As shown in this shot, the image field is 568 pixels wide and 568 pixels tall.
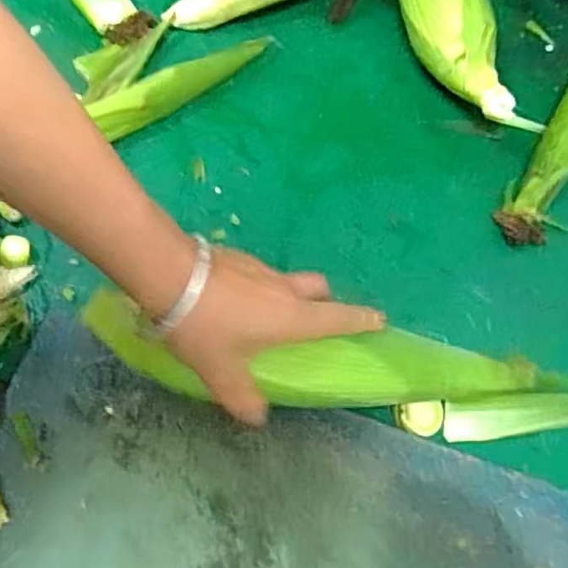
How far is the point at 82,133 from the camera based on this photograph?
265mm

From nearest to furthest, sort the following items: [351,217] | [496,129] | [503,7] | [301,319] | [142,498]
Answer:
[301,319]
[142,498]
[351,217]
[496,129]
[503,7]

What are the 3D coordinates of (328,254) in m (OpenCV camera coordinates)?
(0.035, -0.024, 0.490)

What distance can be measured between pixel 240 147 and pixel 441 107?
0.19 metres

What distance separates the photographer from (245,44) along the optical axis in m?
0.55

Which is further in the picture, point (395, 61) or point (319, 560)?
point (395, 61)

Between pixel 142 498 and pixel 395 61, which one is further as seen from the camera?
pixel 395 61

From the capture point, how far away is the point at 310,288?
0.38 meters

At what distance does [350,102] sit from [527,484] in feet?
1.10

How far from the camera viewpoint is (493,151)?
0.54 meters

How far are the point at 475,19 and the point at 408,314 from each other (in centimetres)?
27.0

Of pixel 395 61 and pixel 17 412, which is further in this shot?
pixel 395 61

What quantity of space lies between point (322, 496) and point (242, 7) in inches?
16.59

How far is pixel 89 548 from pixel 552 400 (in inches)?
12.79

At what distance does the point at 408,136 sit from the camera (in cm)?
53.9

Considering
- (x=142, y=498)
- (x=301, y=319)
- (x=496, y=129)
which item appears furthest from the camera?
(x=496, y=129)

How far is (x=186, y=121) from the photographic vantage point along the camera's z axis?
0.52 m

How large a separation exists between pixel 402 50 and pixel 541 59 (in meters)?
0.15

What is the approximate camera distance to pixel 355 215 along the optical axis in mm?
502

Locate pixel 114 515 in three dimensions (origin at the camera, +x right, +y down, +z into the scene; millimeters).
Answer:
(-106, 144, 381)

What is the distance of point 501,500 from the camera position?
0.41 meters

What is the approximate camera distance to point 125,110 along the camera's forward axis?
1.598ft

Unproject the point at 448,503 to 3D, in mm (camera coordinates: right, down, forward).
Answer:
(104, 140, 407)
